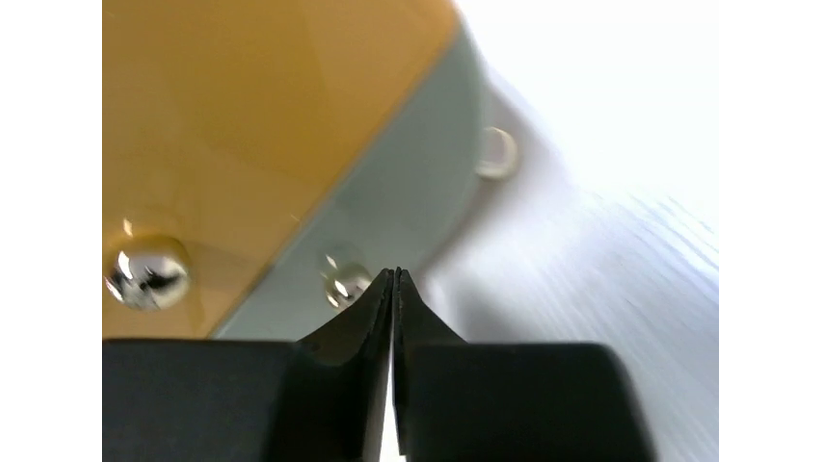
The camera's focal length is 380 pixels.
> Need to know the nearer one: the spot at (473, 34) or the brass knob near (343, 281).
The brass knob near (343, 281).
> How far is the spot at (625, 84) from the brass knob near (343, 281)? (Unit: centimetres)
14.6cm.
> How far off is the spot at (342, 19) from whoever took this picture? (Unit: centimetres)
9.5cm.
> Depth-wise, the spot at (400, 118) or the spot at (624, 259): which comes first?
The spot at (400, 118).
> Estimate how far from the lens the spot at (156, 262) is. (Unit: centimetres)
11.2cm.
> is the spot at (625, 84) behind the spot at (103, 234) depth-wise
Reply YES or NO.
YES.
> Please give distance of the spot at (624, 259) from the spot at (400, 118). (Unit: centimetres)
10.3cm.
